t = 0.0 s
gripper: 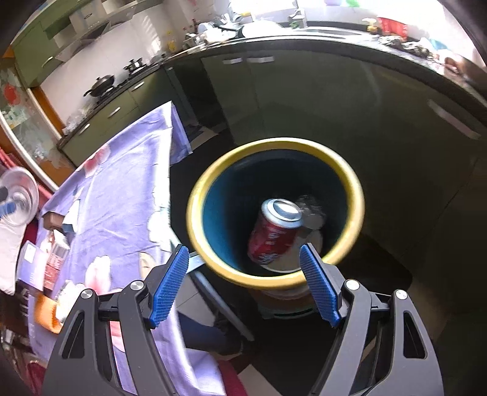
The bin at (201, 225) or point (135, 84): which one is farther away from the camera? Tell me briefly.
Point (135, 84).
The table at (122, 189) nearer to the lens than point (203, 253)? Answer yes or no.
No.
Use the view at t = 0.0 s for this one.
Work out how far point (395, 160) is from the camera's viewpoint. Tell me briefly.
Depth: 36.2 centimetres.
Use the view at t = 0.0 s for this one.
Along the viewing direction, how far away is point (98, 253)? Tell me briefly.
Somewhere near 20.4 centimetres.
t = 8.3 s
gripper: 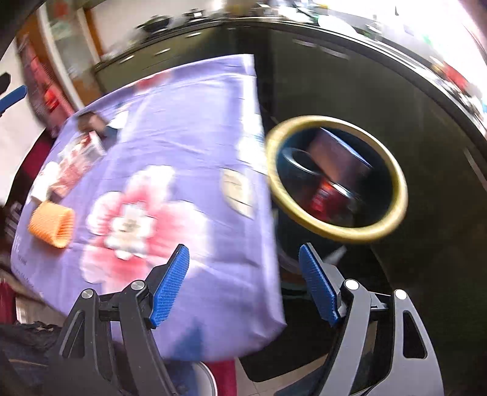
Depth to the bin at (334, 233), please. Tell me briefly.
Estimated at 18.0 centimetres.
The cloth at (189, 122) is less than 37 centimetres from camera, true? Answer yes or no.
Yes.
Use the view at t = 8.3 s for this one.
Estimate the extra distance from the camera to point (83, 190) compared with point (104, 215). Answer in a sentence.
The gap is 2.9 centimetres.
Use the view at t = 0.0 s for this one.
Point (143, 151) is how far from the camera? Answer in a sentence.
It's about 32.1 centimetres away.
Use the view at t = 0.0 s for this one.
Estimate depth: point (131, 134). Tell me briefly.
Roughly 38.1 centimetres.
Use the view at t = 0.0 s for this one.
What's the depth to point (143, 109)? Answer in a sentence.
Its depth is about 145.2 centimetres.
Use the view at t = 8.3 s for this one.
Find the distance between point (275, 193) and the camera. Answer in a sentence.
Point (275, 193) sits about 21.8 centimetres away.
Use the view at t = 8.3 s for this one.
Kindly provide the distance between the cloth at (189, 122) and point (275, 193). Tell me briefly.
Just about 15.6 centimetres.
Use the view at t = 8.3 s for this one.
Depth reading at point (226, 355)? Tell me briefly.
About 9.8 centimetres.
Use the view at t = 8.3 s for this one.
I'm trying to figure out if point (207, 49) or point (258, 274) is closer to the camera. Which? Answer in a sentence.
Point (258, 274) is the nearer one.
